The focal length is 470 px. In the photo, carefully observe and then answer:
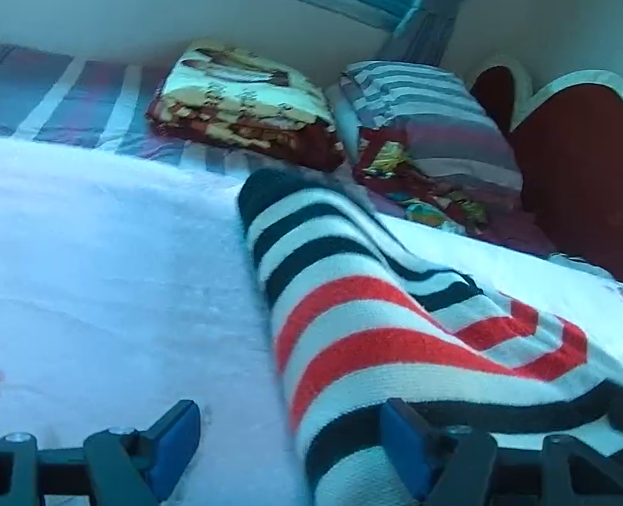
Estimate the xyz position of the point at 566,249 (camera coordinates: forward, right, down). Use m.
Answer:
(1.317, 0.795, -0.026)

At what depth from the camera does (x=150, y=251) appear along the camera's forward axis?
0.862ft

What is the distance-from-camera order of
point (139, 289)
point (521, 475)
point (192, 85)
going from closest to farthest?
point (521, 475) → point (139, 289) → point (192, 85)

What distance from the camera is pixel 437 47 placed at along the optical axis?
1.700 m

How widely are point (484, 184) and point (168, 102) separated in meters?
0.874

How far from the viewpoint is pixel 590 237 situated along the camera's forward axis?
1.244m

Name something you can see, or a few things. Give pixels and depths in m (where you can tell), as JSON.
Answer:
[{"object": "small knit garment", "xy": [370, 337]}, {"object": "white floral bedspread", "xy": [21, 274], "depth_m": 0.208}, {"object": "red heart-shaped headboard", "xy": [592, 154], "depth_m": 1.269}, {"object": "striped pillow", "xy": [433, 122], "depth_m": 1.259}]

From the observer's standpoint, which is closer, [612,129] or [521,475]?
[521,475]

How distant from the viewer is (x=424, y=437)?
104 mm

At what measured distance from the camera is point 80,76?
3.897 feet

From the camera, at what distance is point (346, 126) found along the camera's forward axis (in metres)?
1.390

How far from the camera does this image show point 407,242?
403mm

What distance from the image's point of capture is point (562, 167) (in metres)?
1.376

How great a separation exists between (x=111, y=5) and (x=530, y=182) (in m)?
1.534

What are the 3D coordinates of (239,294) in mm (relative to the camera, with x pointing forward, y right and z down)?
(264, -41, 23)

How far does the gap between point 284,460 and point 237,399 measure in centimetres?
3.6

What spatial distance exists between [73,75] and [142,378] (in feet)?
4.290
